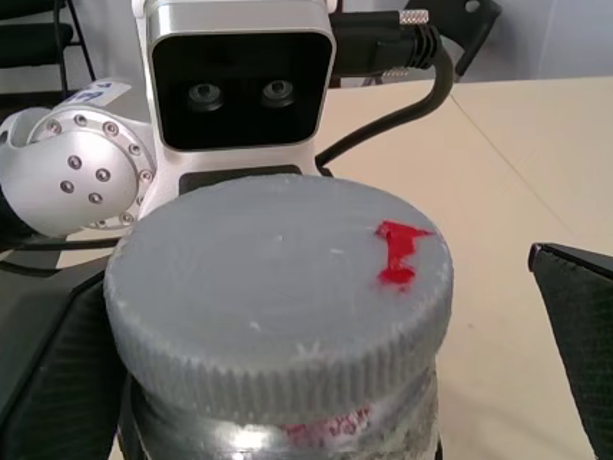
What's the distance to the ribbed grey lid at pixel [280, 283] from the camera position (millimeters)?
Looks like 72 mm.

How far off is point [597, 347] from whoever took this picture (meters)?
Maybe 0.083 m.

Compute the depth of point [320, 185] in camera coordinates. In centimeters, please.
About 9.4 cm.

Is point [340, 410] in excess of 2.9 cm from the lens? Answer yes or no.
yes

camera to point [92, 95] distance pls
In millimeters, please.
Point [92, 95] sits about 225 mm away.

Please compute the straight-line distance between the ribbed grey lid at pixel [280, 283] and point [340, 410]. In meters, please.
Estimated: 0.017 m.

